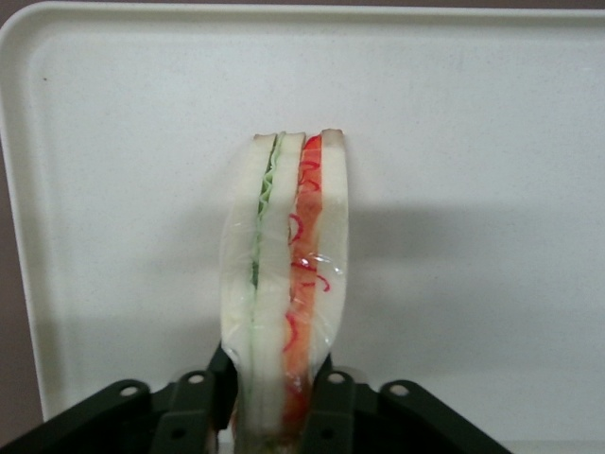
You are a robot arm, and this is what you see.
Operator: Depth of the surface at 562,301 from the viewer, in cm?
Robot: Measured from the camera, the surface at 562,301 is 21.5 cm away.
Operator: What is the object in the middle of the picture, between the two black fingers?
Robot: a sandwich
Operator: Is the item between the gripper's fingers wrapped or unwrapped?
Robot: wrapped
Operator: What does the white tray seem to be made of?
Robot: plastic
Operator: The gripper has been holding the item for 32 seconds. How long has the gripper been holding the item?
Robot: 32 seconds
